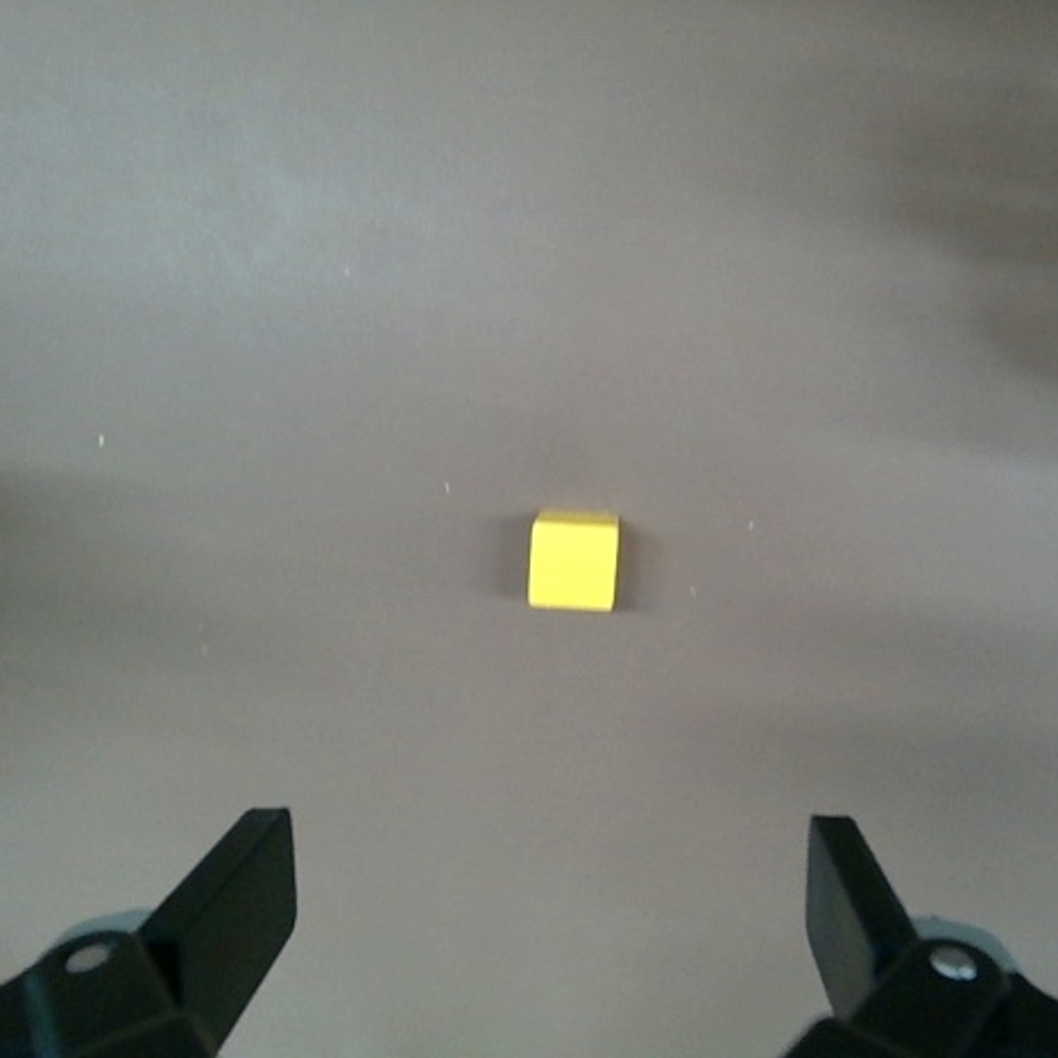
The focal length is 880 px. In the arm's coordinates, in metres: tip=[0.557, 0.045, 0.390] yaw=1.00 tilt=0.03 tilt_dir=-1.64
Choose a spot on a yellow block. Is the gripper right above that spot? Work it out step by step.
Yellow block: pixel (574, 542)
Going straight down, the gripper lands at: (609, 544)
Error right in the image ≈ -0.019 m
Error up in the image ≈ 0.001 m
Image right, in the arm's axes = (cos(yaw), sin(yaw)) = (cos(1.00), sin(1.00)) = (0.540, 0.841)
Image up, in the arm's axes = (-sin(yaw), cos(yaw)) = (-0.841, 0.540)
Move = error right * image right + error up * image up = -0.019 * (0.540, 0.841) + 0.001 * (-0.841, 0.540) = (-0.011, -0.015) m
New position = tip + move = (0.557, 0.045) + (-0.011, -0.015) = (0.546, 0.030) m
Distance to move = sqrt((-0.011)^2 + (-0.015)^2) = 0.019 m
Lined up (within 0.02 m)? 0.019 < 0.02, so yes
